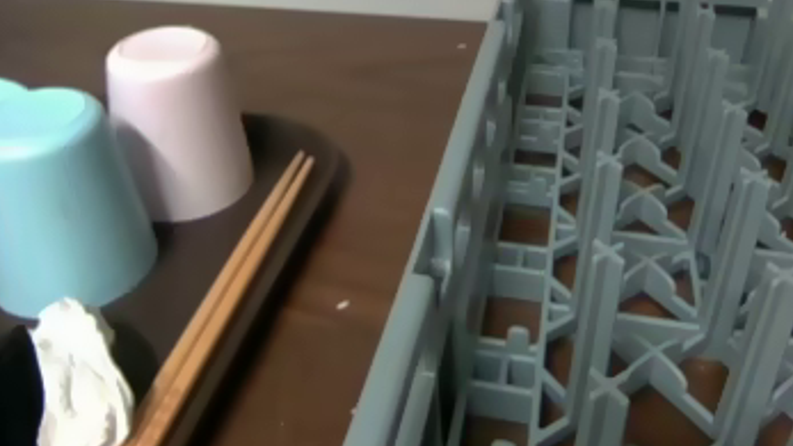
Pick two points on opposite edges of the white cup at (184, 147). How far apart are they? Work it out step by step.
Real size ~ 9.9 cm
Opposite edges: (150, 31), (205, 215)
Size in the image = sqrt((205 - 150)**2 + (215 - 31)**2) = 192 px
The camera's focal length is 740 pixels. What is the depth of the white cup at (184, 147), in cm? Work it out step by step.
Distance from the camera = focal length * real size / size in the image = 740 * 9.9 / 192 = 38.2 cm
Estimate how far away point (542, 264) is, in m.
0.34
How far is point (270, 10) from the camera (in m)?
0.64
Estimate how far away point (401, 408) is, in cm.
17.8
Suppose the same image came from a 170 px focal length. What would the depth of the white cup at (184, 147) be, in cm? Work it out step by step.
Distance from the camera = focal length * real size / size in the image = 170 * 9.9 / 192 = 8.8 cm
